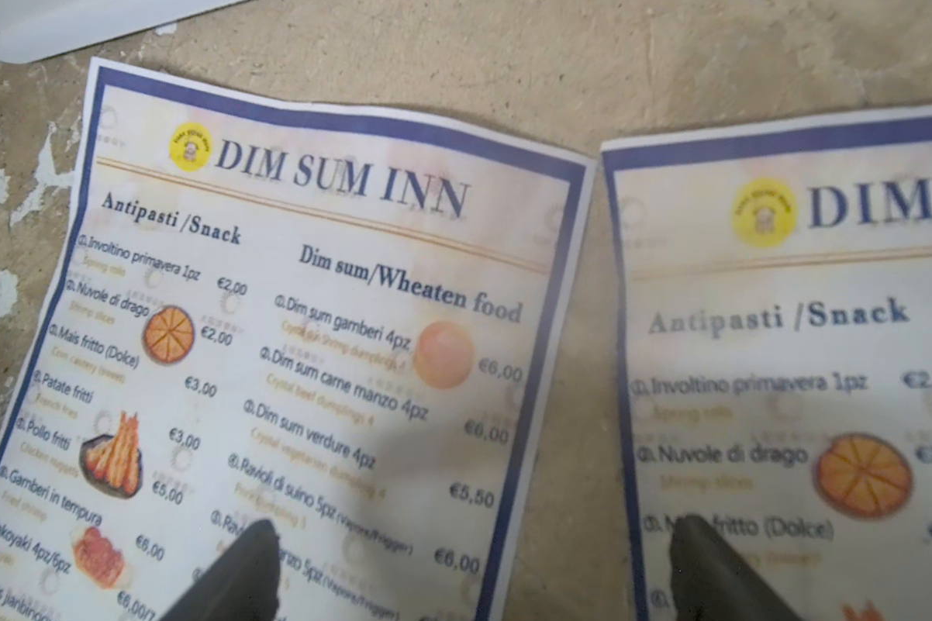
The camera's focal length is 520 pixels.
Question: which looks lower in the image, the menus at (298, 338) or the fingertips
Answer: the fingertips

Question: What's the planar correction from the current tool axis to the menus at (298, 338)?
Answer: left: 0.044 m, up: 0.012 m

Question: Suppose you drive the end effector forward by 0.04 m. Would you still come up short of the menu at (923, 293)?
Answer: nope

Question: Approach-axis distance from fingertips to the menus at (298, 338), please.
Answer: approx. 0.044 m

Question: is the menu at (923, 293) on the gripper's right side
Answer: yep

